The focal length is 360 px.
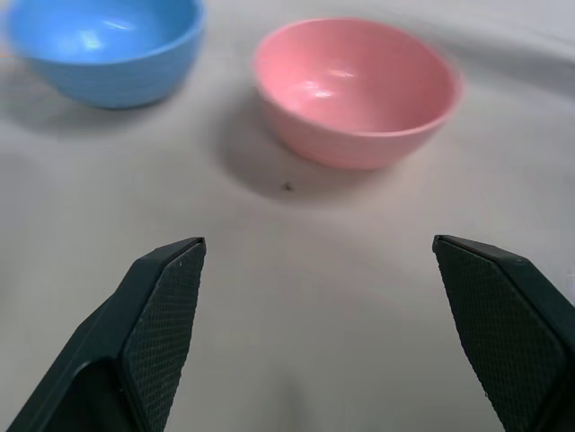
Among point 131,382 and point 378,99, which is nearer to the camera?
point 131,382

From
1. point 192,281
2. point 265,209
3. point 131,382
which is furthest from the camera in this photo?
point 265,209

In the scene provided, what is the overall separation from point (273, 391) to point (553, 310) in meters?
0.124

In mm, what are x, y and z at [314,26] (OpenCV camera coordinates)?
(20, -143, 264)

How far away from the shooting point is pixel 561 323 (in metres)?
0.060

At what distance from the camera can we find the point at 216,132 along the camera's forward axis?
0.267m

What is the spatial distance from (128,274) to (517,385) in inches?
3.13

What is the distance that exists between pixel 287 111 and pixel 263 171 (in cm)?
5.3

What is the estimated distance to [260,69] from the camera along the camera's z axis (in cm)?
23.9

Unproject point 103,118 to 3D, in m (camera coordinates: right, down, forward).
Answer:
(-0.143, -0.077, 0.273)

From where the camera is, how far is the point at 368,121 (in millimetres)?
274

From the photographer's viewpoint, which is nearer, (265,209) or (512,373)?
(512,373)

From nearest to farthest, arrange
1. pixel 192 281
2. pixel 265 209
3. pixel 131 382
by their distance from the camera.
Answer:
pixel 131 382 < pixel 192 281 < pixel 265 209

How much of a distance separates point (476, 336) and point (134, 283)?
0.248ft

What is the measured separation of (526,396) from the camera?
64 millimetres

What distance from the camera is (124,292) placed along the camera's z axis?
6.8 cm

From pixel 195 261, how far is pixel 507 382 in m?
0.075

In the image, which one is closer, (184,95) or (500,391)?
(500,391)

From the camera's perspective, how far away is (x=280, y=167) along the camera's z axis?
0.251 m

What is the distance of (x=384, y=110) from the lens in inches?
10.82

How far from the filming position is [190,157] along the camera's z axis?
0.252 metres

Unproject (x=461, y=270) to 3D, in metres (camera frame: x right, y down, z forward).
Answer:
(0.043, 0.013, 0.088)

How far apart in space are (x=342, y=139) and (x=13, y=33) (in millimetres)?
238
